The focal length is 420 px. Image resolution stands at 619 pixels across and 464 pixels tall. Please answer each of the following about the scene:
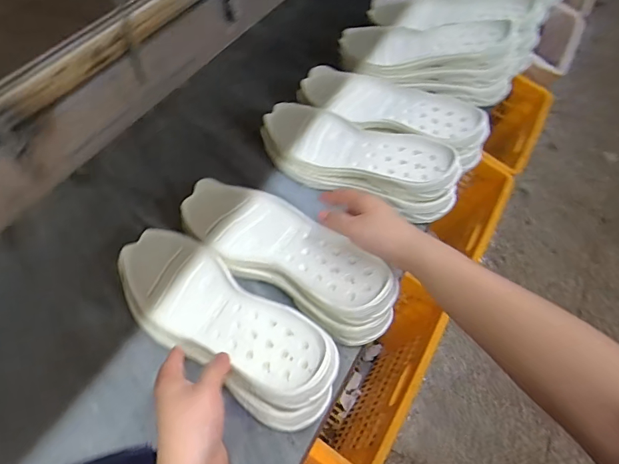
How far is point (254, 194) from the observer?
0.590 metres

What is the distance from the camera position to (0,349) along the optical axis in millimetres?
489

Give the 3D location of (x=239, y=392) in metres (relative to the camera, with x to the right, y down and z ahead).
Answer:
(-0.073, 0.165, 0.431)

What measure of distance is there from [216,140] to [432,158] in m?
0.366

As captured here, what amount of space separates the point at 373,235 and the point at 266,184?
10.55 inches

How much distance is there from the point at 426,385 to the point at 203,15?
4.715ft

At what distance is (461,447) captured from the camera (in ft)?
4.365

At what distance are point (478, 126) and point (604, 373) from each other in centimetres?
40.3

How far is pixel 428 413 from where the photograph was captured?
1.382 meters

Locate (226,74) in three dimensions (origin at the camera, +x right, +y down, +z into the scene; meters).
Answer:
(-0.169, -0.318, 0.843)

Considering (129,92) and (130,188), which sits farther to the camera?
(130,188)

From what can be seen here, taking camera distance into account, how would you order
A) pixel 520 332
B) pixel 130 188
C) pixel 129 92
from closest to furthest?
pixel 129 92 < pixel 520 332 < pixel 130 188

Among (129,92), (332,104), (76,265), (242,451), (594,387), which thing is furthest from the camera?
(332,104)

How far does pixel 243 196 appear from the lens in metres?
0.589

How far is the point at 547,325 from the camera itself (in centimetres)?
35.7

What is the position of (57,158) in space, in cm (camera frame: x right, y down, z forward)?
(-10.4, -3.0, 16.7)

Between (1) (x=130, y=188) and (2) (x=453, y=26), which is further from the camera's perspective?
(2) (x=453, y=26)

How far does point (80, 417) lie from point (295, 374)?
243 millimetres

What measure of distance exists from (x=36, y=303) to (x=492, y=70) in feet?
2.595

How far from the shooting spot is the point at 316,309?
49.3cm

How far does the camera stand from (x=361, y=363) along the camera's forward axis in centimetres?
136.0

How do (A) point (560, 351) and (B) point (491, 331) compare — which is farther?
(B) point (491, 331)

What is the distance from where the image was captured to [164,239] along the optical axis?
54.3 centimetres
